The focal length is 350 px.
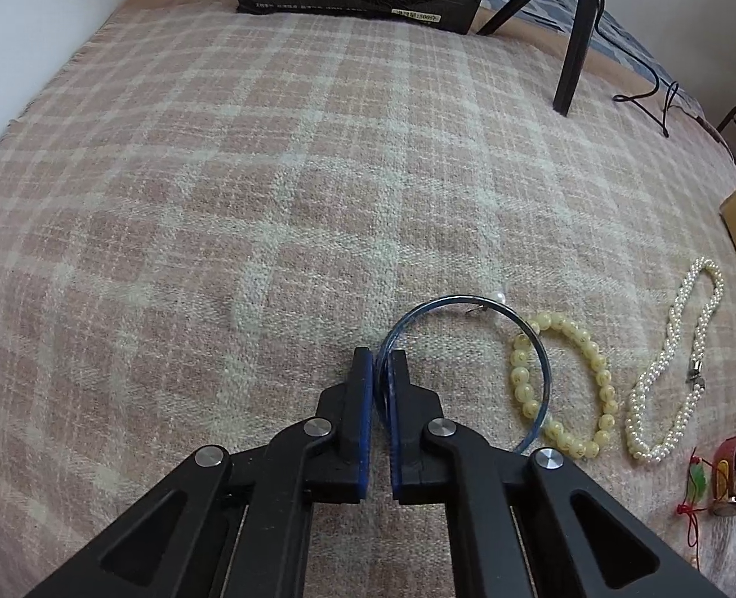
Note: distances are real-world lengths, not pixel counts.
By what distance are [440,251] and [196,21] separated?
0.315 metres

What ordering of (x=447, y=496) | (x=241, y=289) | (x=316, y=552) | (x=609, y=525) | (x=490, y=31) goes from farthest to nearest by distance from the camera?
(x=490, y=31), (x=241, y=289), (x=316, y=552), (x=447, y=496), (x=609, y=525)

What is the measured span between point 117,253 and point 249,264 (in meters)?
0.066

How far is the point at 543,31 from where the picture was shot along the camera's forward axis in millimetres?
295

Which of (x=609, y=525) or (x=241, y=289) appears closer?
(x=609, y=525)

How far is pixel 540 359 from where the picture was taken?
0.433ft

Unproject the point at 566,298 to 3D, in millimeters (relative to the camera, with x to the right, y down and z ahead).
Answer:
(94, 1, 146)

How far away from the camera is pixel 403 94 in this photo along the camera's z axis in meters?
0.191

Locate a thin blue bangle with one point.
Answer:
(535, 349)

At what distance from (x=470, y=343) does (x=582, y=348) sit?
0.189ft

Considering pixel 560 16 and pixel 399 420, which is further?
pixel 560 16

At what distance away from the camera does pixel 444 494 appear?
6.4 cm

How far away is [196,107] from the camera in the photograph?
0.167 metres

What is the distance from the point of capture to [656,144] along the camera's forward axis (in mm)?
232

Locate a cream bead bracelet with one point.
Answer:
[594,360]

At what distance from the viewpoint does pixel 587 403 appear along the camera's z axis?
127 mm

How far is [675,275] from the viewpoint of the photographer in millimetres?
164

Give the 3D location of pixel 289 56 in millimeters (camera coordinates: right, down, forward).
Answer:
(-57, -171, 199)

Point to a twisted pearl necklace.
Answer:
(674, 360)

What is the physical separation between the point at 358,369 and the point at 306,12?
0.316 meters
